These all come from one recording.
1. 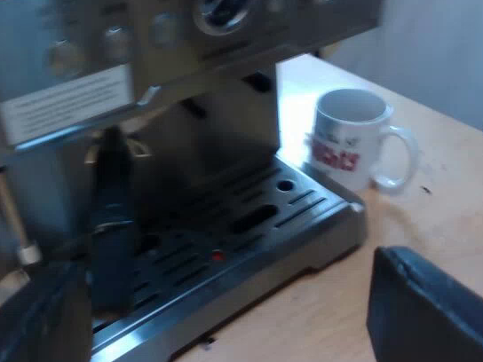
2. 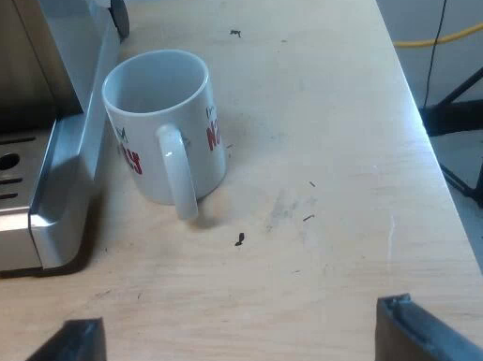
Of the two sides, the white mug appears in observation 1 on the right.
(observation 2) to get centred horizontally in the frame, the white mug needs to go right.
